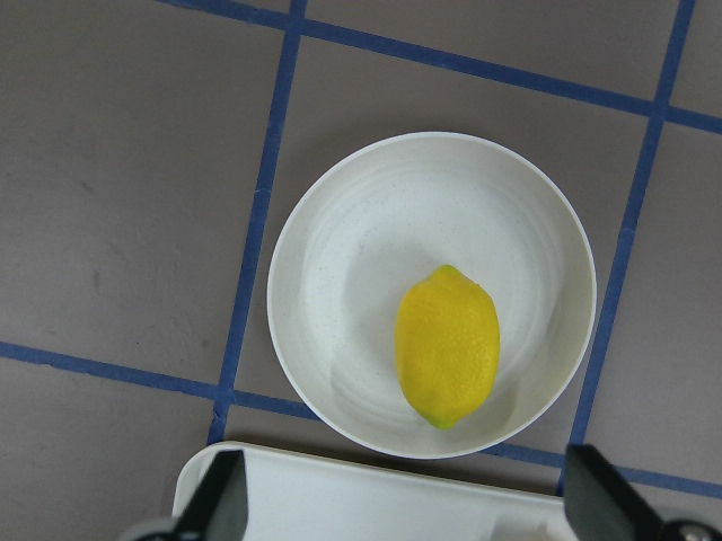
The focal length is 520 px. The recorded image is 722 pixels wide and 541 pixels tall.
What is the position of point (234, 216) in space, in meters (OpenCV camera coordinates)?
(-0.082, -0.034, 0.334)

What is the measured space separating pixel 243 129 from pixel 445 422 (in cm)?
21.6

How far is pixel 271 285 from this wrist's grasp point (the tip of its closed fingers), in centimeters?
17.1

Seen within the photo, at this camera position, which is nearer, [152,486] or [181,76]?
[181,76]

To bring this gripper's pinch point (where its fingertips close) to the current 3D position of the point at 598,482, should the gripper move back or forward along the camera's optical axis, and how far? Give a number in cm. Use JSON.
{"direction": "back", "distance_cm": 3.5}

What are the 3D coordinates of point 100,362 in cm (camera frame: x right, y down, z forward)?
(-17.1, 6.0, 34.2)

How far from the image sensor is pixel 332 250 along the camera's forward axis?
1.093 feet

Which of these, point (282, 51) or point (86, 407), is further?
point (86, 407)

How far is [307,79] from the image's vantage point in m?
0.33

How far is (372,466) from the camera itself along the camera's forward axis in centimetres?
35.5

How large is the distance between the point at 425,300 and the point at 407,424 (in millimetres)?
98

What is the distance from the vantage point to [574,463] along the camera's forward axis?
13.9 cm

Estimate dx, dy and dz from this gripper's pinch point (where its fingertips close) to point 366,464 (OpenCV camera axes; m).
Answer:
(-0.010, 0.074, 0.194)

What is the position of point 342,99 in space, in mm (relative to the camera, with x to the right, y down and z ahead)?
(-13, -107, 327)

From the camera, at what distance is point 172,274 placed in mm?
337

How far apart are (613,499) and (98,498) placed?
348 mm

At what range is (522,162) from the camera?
0.31 meters

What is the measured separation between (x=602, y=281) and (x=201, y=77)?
0.941ft

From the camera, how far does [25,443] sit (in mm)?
348

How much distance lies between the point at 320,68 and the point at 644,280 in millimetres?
249

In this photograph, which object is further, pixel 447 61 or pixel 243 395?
pixel 243 395

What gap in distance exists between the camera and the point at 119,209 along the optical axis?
33.2 centimetres

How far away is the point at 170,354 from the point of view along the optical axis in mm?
343

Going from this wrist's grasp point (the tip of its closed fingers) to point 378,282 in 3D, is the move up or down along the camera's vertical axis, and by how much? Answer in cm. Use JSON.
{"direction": "up", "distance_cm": 5.0}

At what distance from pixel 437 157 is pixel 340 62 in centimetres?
8.4
